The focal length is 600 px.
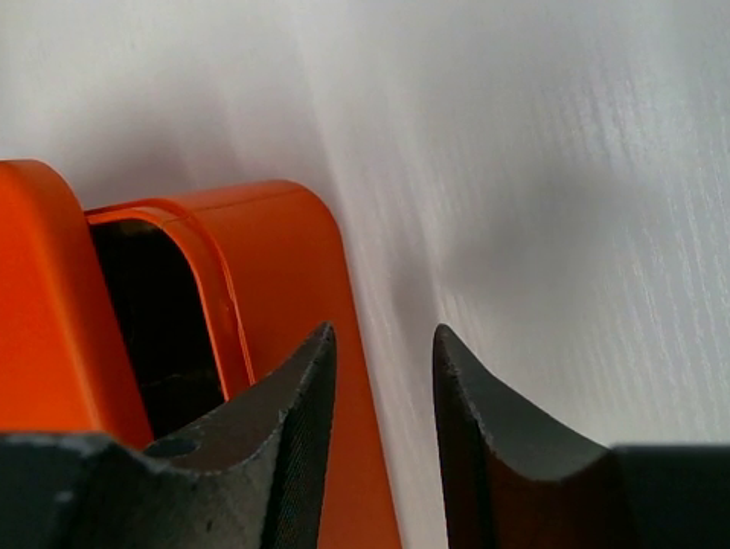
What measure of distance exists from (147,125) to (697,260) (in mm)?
176

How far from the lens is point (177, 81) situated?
0.198 meters

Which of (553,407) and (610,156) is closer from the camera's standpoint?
(610,156)

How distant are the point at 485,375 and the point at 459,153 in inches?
2.79

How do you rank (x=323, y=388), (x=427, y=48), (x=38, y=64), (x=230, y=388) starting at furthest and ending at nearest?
(x=38, y=64)
(x=427, y=48)
(x=230, y=388)
(x=323, y=388)

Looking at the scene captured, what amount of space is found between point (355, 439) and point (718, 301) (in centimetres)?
10.3

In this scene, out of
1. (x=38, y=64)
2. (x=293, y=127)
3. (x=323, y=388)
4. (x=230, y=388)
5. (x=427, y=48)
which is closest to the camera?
(x=323, y=388)

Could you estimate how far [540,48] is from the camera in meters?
0.142

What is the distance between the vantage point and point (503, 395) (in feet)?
0.324

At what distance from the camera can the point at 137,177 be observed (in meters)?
0.216

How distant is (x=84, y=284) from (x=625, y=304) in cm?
13.0

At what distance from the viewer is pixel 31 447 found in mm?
36

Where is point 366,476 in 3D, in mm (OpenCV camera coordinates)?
(1, 60, 178)

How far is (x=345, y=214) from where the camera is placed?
178 mm

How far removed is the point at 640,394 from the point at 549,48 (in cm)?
9.0

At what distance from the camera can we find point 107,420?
140 mm

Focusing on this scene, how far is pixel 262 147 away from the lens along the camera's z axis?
187mm

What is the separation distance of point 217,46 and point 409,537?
0.168m

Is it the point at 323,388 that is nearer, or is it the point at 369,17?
the point at 323,388

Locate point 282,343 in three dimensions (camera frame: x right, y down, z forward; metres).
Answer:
(-0.020, 0.017, 0.147)

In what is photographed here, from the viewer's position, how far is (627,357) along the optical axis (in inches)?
5.85

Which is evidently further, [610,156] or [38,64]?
[38,64]

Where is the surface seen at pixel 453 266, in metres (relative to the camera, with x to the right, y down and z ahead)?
(0.025, -0.002, 0.166)
